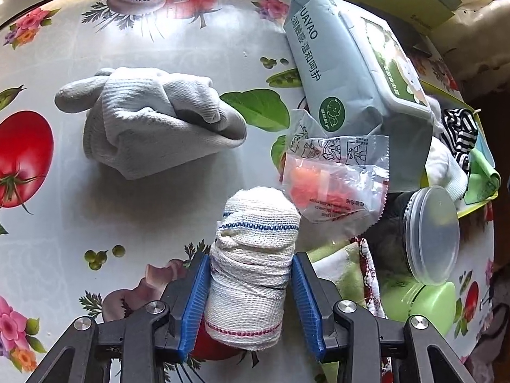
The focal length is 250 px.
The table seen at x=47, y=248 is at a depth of 112 mm.
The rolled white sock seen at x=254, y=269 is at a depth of 105 mm.
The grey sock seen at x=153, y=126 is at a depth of 102 mm.
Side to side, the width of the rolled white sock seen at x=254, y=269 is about 37 mm.
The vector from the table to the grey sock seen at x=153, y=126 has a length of 101 mm.
